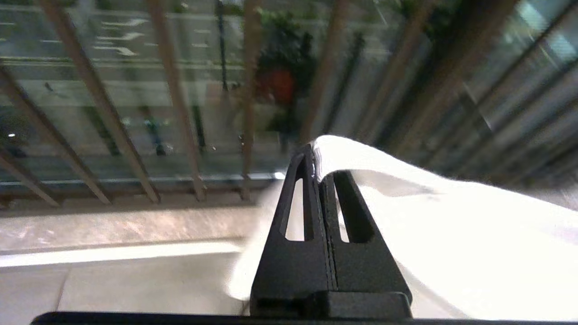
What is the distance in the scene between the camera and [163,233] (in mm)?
829

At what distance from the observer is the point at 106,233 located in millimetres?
808

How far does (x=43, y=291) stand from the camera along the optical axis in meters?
0.917

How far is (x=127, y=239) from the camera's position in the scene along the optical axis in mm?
807

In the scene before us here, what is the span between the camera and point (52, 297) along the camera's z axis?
916 millimetres

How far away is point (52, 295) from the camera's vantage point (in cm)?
91.8

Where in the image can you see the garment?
(451, 225)
